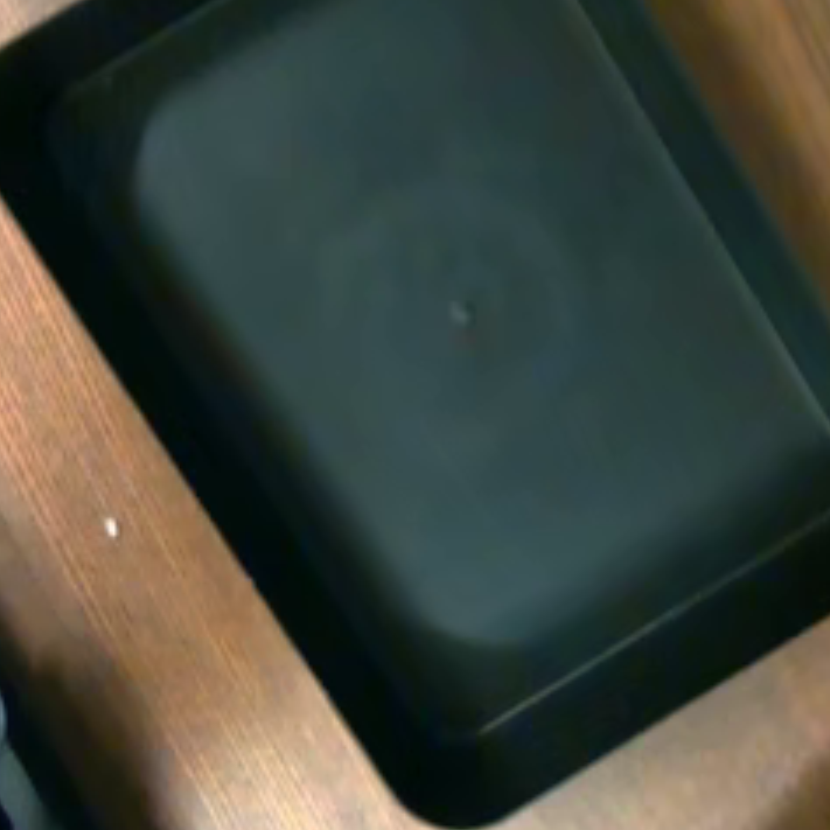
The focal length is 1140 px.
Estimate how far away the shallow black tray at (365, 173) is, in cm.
35.9
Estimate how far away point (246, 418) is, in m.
0.36
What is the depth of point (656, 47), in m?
0.35
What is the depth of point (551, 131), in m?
0.37
